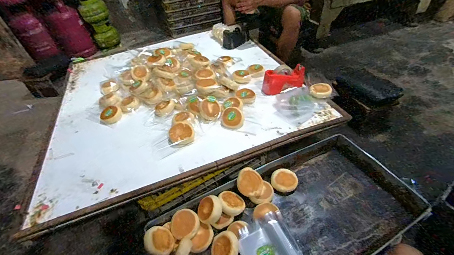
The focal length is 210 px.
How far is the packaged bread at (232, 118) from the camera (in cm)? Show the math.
Endpoints: (220, 118), (244, 118)
Real size ≈ 9.7 cm
Apparent size = 244 − 220 = 24 px
Depth = focal length × real size / apparent size = 210 × 9.7 / 24 = 84.9 cm
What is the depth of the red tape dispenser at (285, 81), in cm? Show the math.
Endpoints: (262, 84), (304, 75)
Real size ≈ 20.8 cm
Apparent size = √((304 − 262)² + (84 − 75)²) = 43 px
Depth = focal length × real size / apparent size = 210 × 20.8 / 43 = 101.6 cm
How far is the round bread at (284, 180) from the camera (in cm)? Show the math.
Endpoints: (270, 180), (298, 180)
Real size ≈ 10.4 cm
Apparent size = 298 − 270 = 28 px
Depth = focal length × real size / apparent size = 210 × 10.4 / 28 = 78.0 cm
